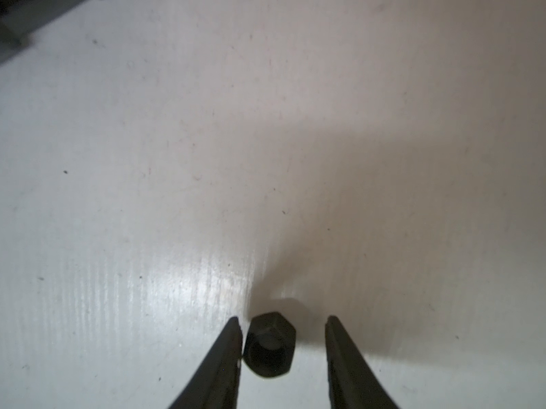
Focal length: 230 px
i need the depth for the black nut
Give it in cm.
About 9.7cm.
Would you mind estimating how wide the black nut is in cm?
About 2.0cm.
